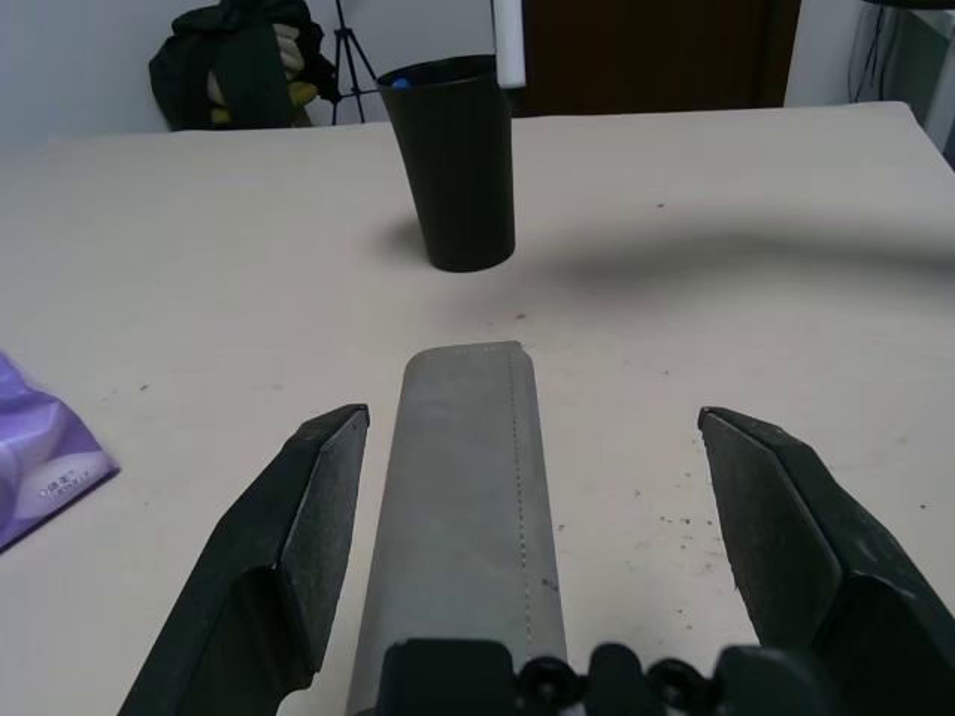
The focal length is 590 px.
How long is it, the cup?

Approximately 5.3 in

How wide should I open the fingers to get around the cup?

Approximately 2.5 in

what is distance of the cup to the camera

Approximately 12.9 in

